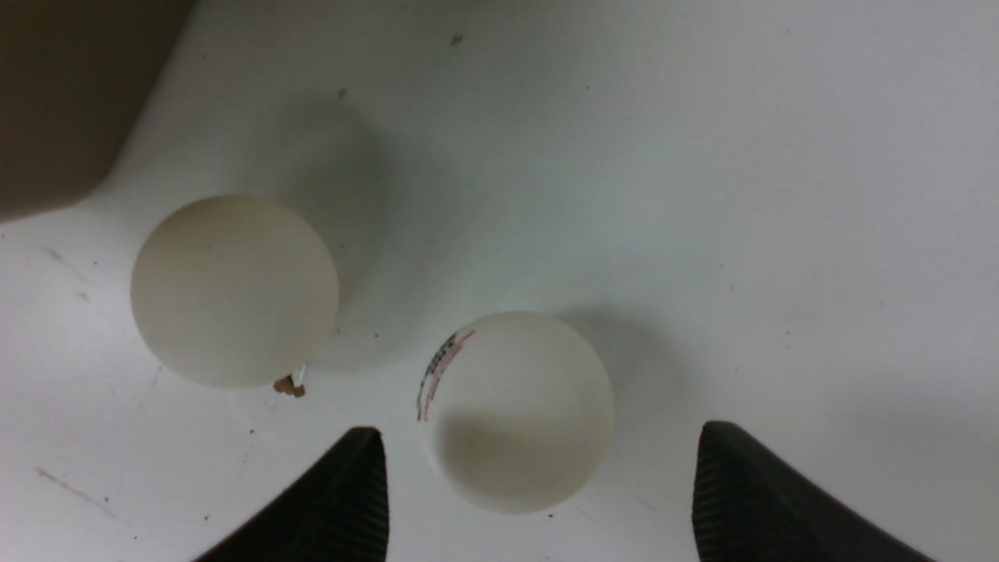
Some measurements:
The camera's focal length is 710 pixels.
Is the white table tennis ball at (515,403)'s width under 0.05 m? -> yes
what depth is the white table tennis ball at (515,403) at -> 0.128 m
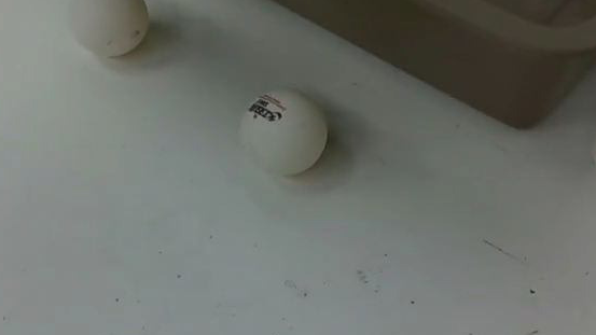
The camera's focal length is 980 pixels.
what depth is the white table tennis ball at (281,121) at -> 0.434 m
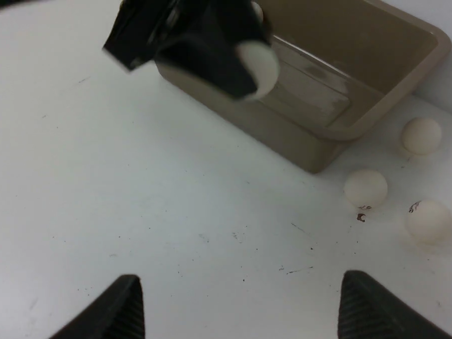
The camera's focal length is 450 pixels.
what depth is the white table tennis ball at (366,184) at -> 0.431 m
